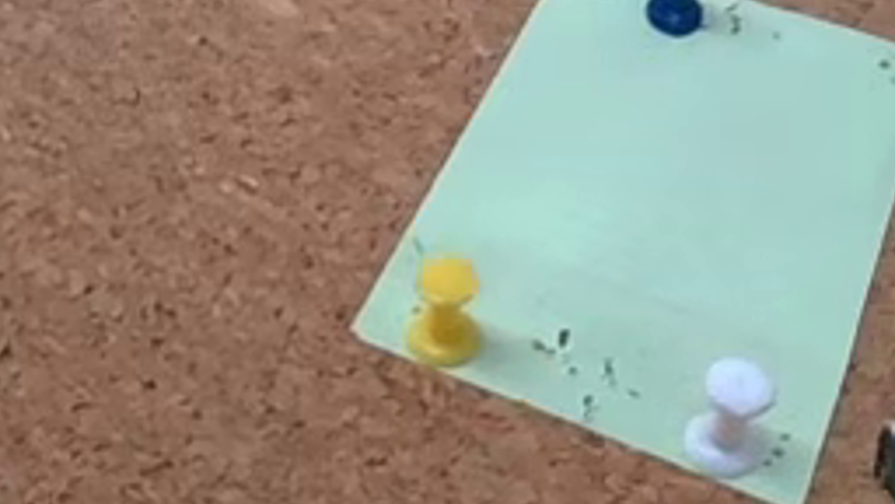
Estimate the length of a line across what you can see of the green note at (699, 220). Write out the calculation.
Actual size ≈ 5.1 cm
Endpoints: (466, 126), (868, 288)
Size in the image = sqrt((868 - 466)^2 + (288 - 126)^2) = 433 px
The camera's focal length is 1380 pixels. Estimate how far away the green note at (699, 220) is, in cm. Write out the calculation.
Distance from the camera = focal length * actual size / size in the image = 1380 * 5.1 / 433 = 16.3 cm
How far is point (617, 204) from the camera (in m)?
0.16
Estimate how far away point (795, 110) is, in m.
0.17
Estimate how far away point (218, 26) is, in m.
0.18
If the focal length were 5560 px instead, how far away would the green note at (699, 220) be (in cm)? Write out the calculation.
Distance from the camera = focal length * actual size / size in the image = 5560 * 5.1 / 433 = 65.5 cm
